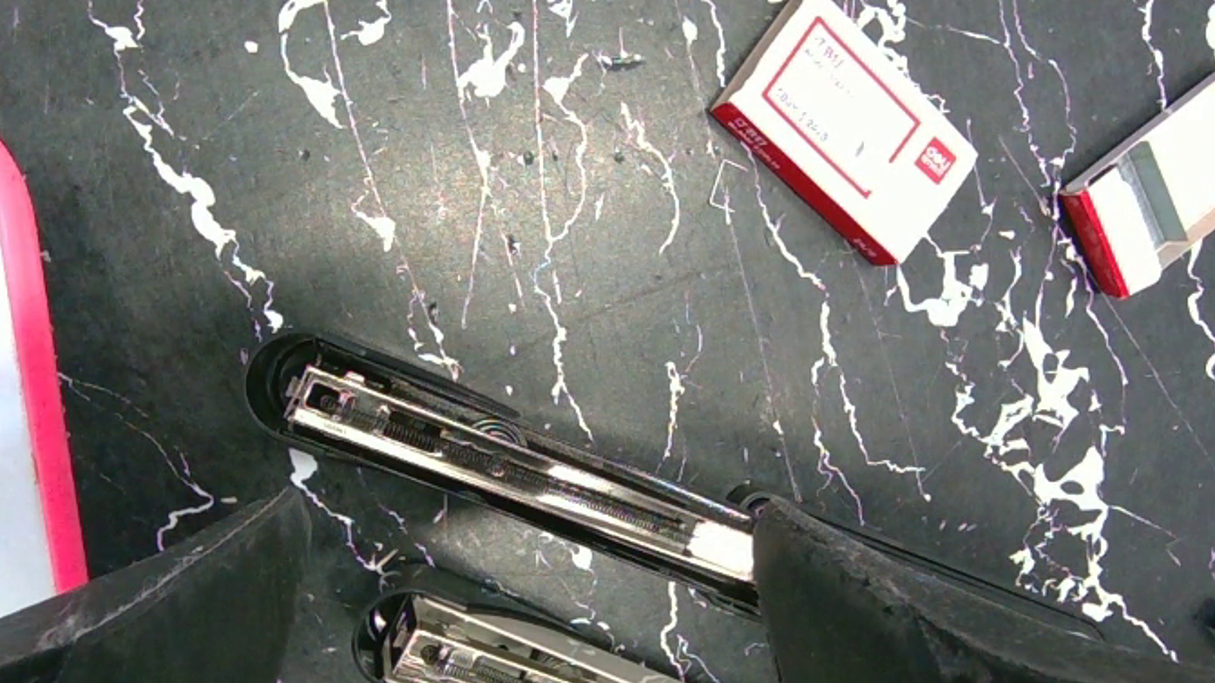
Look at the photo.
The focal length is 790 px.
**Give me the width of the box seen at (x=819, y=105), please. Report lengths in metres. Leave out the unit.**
0.041

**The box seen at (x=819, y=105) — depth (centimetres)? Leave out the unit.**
20.6

